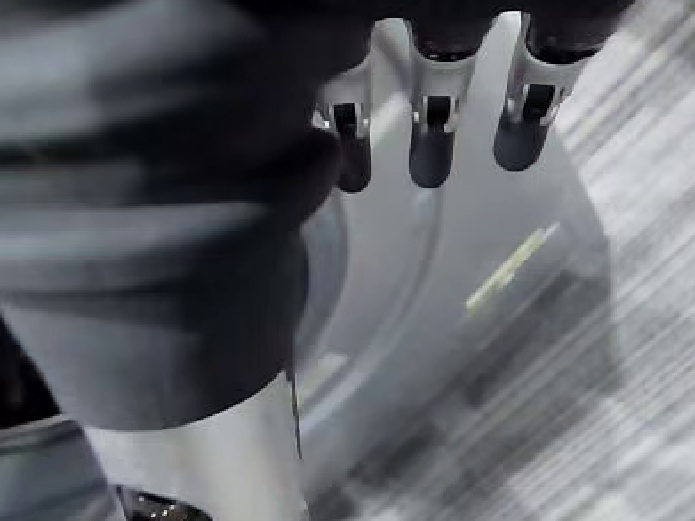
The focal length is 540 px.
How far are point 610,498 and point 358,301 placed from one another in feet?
1.179

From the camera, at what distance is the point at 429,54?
134 millimetres

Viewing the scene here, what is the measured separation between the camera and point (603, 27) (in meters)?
0.103

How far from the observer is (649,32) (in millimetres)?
587

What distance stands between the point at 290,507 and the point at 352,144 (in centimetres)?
10.1

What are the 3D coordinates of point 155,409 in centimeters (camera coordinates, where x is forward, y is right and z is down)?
(5.5, -2.0, 1.5)

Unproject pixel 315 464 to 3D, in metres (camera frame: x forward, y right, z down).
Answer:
(0.545, -0.033, 0.211)

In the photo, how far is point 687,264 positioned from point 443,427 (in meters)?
0.310

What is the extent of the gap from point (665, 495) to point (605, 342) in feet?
0.509

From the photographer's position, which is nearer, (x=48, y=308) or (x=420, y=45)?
(x=48, y=308)

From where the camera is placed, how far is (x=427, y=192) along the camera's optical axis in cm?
32.7

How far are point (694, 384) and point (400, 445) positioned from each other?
32.2 centimetres

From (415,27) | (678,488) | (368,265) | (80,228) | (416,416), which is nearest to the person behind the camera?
(80,228)

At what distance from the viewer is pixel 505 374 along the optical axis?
59.2 cm

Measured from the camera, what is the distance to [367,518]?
0.641 meters

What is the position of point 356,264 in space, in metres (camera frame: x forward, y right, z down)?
(0.334, 0.006, 0.002)

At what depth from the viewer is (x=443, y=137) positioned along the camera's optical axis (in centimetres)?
16.2

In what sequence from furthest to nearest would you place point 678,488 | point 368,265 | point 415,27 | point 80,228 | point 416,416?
point 416,416, point 678,488, point 368,265, point 415,27, point 80,228

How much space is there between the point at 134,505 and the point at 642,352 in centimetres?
56.6

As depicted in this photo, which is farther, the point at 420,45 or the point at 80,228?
the point at 420,45

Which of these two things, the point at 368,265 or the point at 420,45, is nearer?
the point at 420,45

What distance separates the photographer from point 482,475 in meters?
0.579

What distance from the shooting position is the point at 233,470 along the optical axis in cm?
6.1
